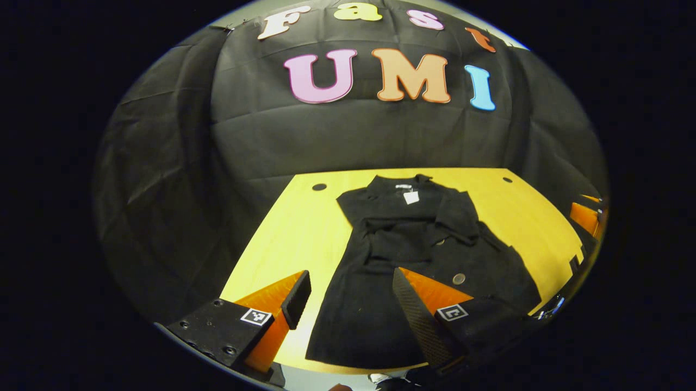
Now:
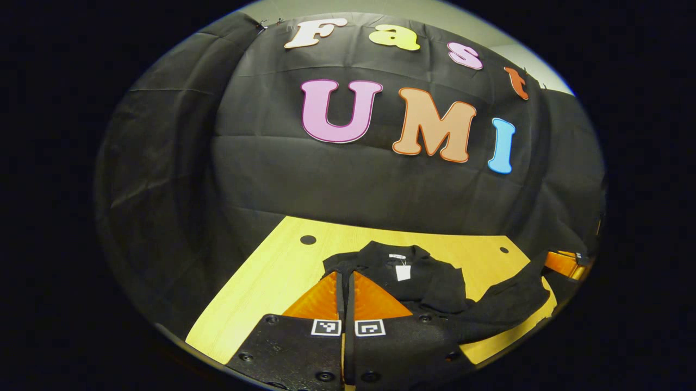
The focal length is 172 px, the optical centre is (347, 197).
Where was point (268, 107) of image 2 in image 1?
[258, 86]
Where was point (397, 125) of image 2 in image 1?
[377, 79]
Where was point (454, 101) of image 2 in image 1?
[424, 54]
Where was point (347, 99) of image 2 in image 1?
[328, 66]
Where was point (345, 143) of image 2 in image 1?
[335, 100]
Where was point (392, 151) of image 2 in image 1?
[379, 100]
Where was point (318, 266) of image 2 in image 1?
[333, 205]
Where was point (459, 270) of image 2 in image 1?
[465, 193]
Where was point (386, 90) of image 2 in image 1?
[361, 54]
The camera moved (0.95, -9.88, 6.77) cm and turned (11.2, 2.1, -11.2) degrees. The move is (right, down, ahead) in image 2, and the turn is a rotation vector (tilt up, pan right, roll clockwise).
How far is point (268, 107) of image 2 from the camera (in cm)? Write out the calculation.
In image 1: (258, 86)
Lens distortion: too large to triangulate
Estimated depth ≈ 54.8 cm
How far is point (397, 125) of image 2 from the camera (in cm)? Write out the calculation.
In image 1: (377, 79)
Lens distortion: too large to triangulate
Estimated depth ≈ 54.7 cm
